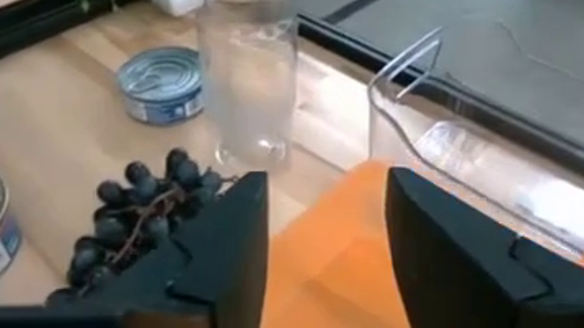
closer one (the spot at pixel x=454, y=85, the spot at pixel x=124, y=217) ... spot at pixel x=124, y=217
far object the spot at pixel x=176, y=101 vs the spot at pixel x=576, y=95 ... spot at pixel x=576, y=95
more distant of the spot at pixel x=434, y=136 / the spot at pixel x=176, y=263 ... spot at pixel x=434, y=136
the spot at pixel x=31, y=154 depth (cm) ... 46.5
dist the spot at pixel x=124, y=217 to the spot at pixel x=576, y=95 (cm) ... 194.7
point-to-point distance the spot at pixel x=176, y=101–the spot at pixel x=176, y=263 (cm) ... 42.5
